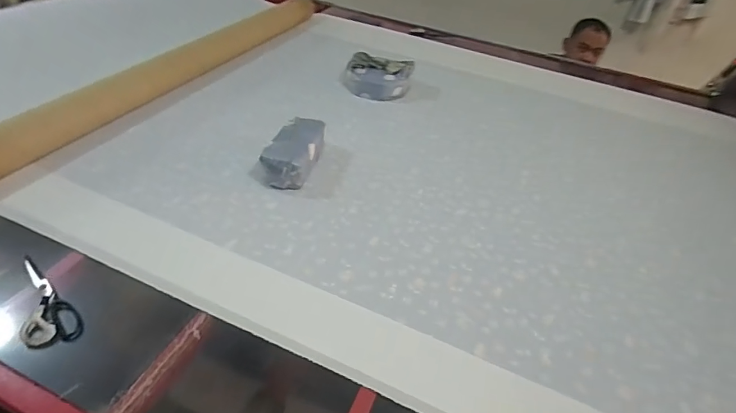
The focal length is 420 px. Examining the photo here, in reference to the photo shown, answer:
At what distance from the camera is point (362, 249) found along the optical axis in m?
0.935

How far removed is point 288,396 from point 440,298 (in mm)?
394

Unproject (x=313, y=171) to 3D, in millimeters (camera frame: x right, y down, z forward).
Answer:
(-149, -96, 1142)

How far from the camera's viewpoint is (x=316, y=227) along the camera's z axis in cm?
98.0

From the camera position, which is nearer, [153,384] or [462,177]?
[153,384]

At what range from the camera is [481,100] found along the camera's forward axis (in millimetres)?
1613

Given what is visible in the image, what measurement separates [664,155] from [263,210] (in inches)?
52.37

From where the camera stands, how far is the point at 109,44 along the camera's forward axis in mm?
1804

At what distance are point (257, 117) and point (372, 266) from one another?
69.0 cm

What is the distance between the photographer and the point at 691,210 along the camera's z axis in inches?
48.03

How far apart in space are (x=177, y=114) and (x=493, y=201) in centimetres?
95.5

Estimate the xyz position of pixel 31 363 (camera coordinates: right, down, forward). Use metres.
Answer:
(-0.728, 0.340, 0.906)

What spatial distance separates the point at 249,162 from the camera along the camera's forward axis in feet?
3.754

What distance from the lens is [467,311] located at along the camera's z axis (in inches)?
32.89

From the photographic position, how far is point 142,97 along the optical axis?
1.256 meters

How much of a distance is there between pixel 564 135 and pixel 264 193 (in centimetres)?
104.5

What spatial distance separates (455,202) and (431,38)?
1.371 m

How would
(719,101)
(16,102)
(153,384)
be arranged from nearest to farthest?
1. (153,384)
2. (16,102)
3. (719,101)

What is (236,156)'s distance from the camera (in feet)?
3.782

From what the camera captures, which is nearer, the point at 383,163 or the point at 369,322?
the point at 369,322

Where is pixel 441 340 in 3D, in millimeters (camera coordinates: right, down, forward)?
(136, 250, 778)

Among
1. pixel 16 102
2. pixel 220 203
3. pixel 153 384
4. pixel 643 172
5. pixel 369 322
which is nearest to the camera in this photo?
pixel 153 384

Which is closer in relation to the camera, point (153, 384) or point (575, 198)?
point (153, 384)
